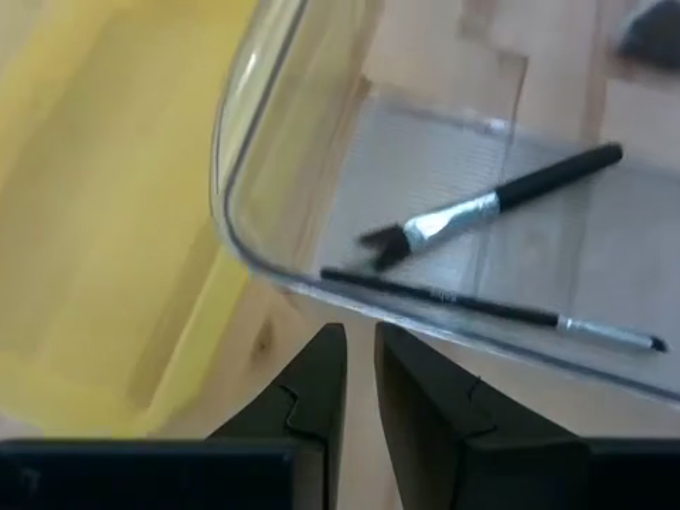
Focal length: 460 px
straight-line distance pixel [153, 320] to pixel [653, 231] (millimeters)	241
straight-line distance pixel [115, 340] to pixel [437, 421] (millimeters)	173
straight-line distance pixel [169, 244] to pixel [437, 70] (millimeters)	171
camera range to pixel [153, 320] (millimeters)	201
pixel [653, 231] camera depth (millimeters)	229
pixel [115, 340] z distance from camera (millimeters)	197
